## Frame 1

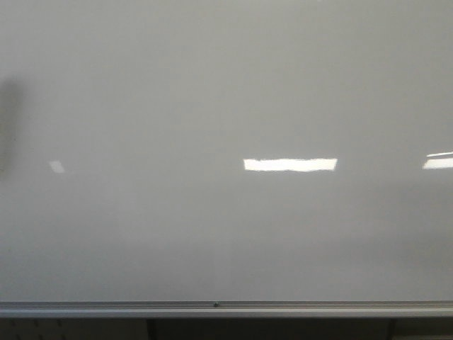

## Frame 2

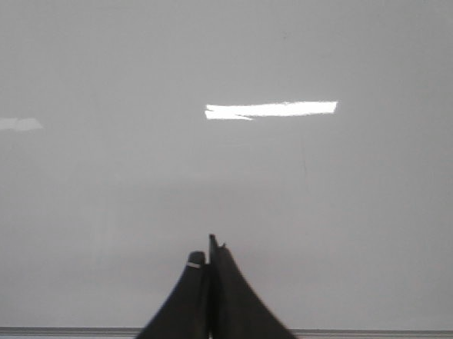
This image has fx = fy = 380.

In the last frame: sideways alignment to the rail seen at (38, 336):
left 17.0 cm
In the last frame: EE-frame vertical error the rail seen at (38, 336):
down 21.2 cm
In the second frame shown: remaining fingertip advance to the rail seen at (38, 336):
20.1 cm
